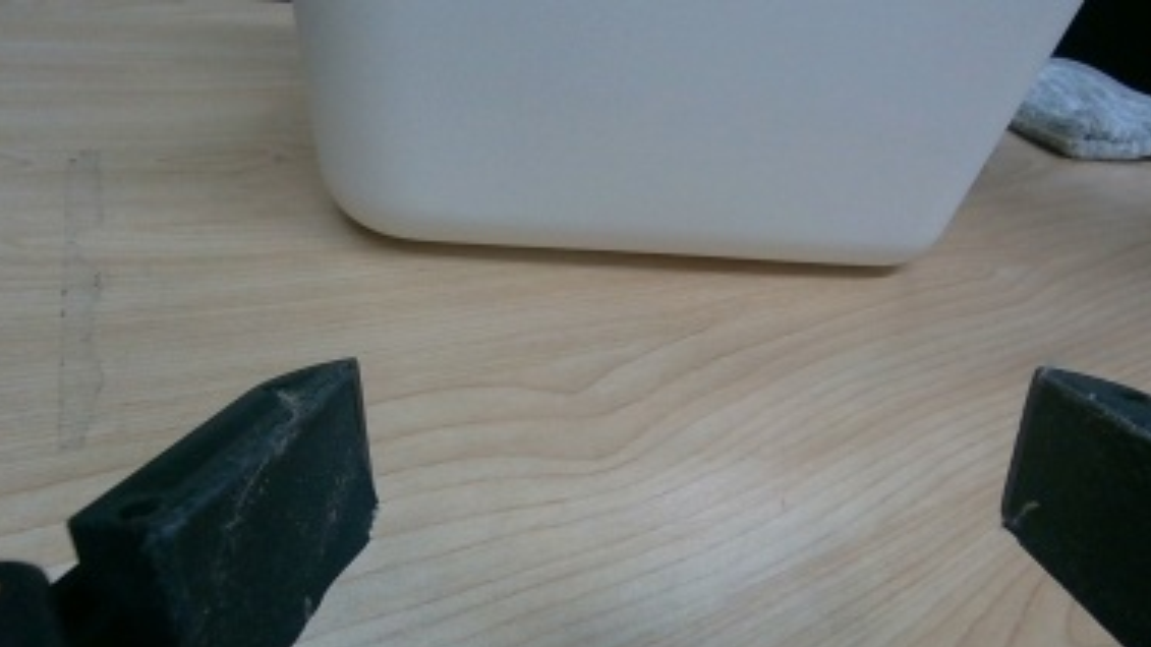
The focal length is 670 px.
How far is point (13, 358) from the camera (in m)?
0.17
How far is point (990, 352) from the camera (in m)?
0.25
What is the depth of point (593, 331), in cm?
21.7
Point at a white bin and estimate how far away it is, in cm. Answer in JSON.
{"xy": [722, 129], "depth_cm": 21.0}
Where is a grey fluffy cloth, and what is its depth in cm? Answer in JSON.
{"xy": [1085, 114], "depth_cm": 45.1}
